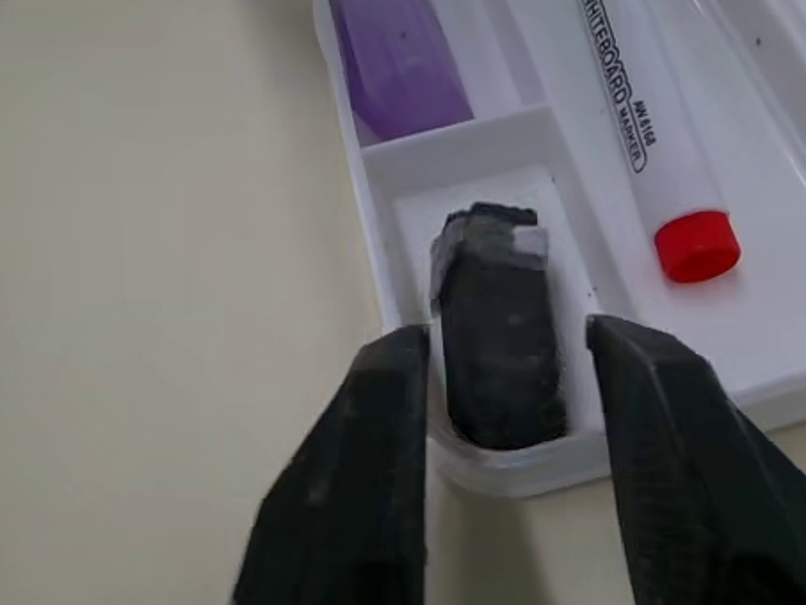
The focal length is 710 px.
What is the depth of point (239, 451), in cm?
12.6
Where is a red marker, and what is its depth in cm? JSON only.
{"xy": [671, 180], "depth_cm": 12.5}
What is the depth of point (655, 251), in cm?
13.1
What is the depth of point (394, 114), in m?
0.140
